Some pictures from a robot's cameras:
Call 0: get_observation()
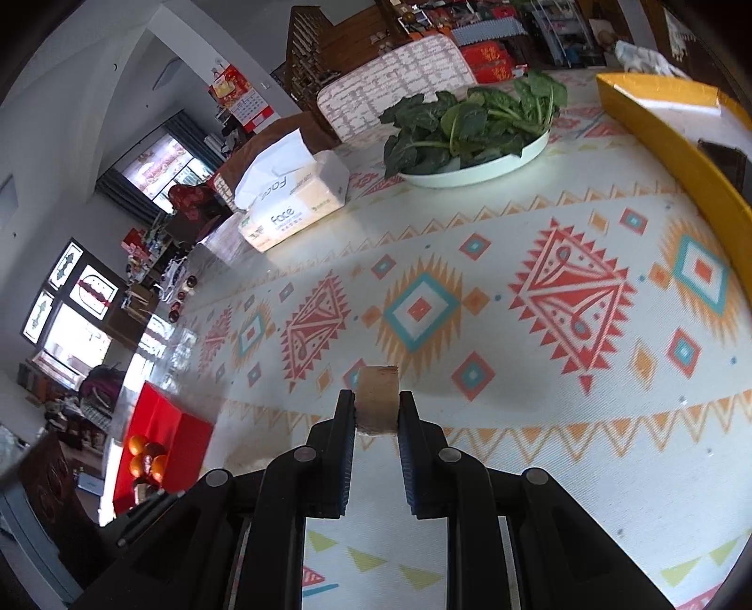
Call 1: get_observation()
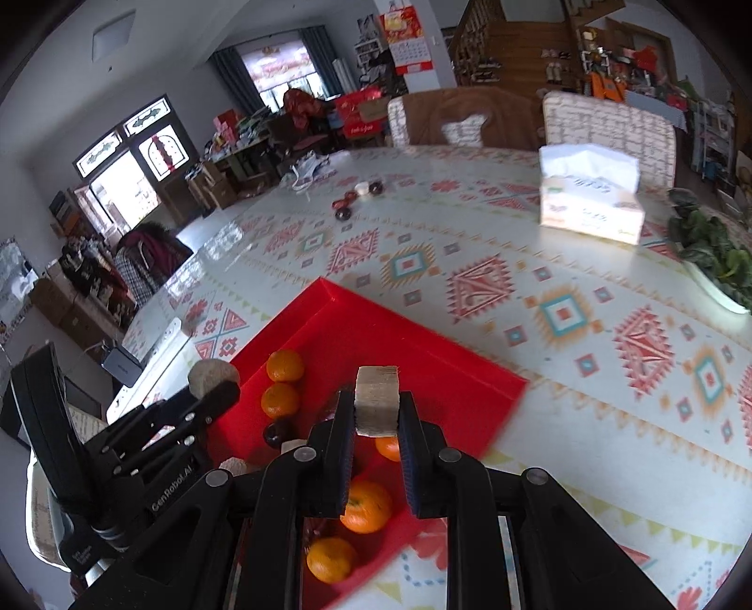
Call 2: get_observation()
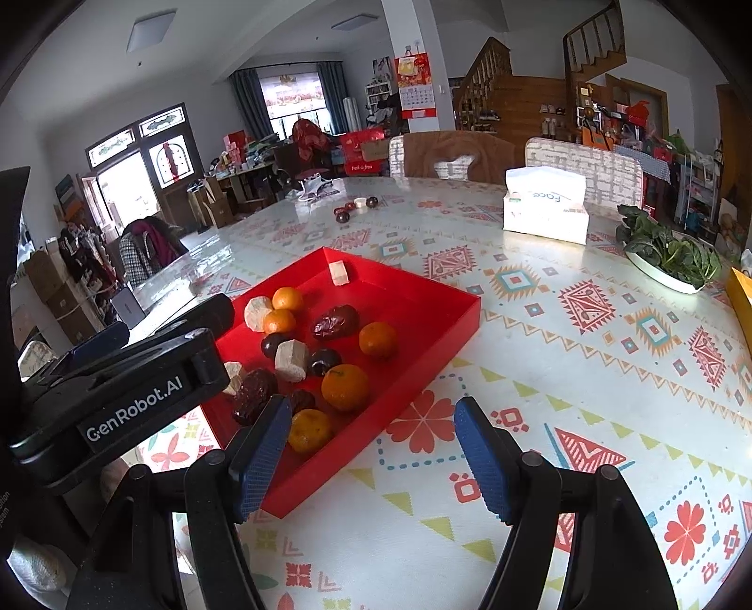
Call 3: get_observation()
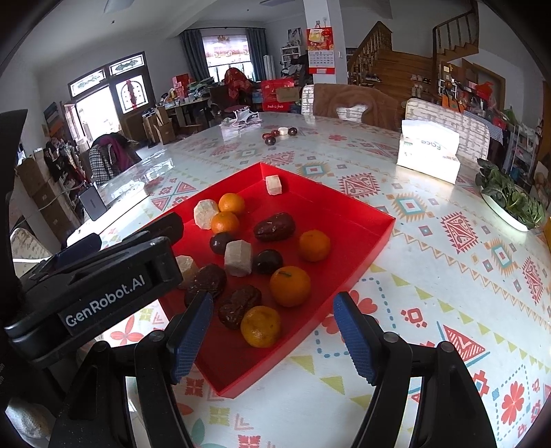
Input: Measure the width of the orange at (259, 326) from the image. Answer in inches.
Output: About 1.2 in.
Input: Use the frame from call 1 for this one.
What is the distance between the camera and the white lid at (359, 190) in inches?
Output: About 19.7 in.
